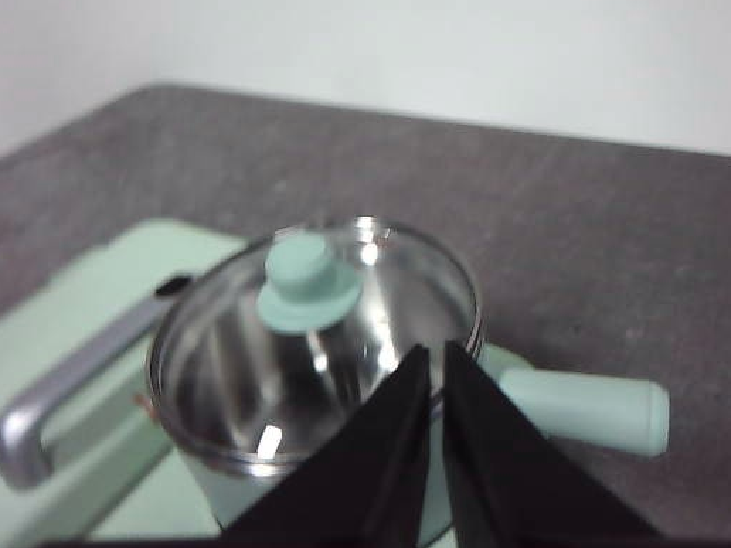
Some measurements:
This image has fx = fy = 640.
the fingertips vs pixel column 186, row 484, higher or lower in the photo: higher
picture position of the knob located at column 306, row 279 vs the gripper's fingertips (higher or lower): higher
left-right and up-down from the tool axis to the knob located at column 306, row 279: left 5.7 cm, down 5.8 cm
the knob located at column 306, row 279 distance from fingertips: 16.8 cm
